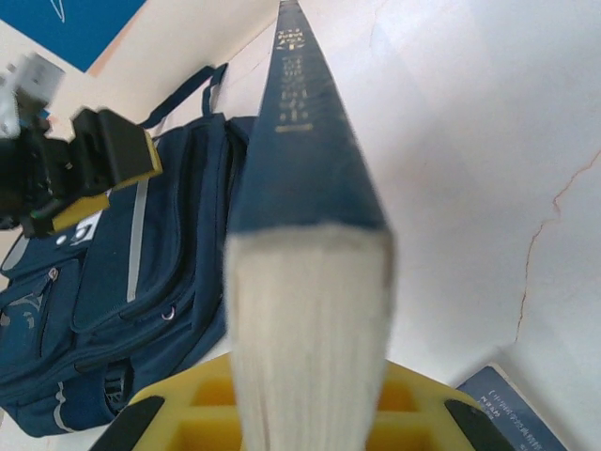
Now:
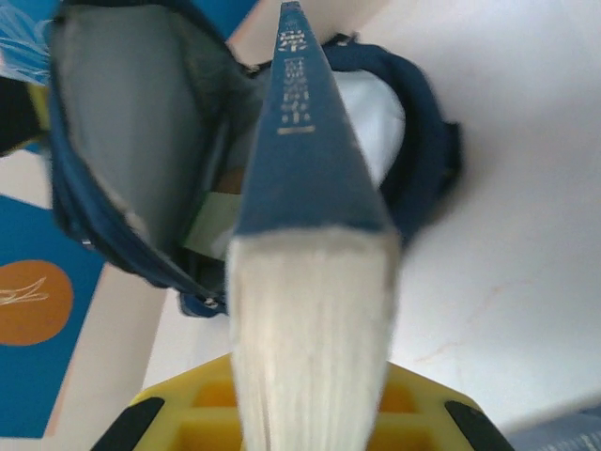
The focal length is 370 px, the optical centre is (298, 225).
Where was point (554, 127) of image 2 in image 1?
[396, 152]
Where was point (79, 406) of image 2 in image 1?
out of view
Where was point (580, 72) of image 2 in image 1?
[410, 107]
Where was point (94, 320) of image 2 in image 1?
out of view
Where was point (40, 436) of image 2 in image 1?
out of view
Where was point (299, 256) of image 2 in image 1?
moved
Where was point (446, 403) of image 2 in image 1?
on the gripper
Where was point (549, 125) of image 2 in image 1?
[392, 150]
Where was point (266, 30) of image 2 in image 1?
[131, 59]
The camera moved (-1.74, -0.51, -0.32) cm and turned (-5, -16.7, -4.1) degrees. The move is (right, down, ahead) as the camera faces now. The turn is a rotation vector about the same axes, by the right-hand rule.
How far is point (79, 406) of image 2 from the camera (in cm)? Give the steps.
Match in image 1: out of view, so can't triangulate
Depth ≈ 69.9 cm
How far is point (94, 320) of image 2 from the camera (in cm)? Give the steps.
Match in image 1: out of view, so can't triangulate
Depth ≈ 75.4 cm
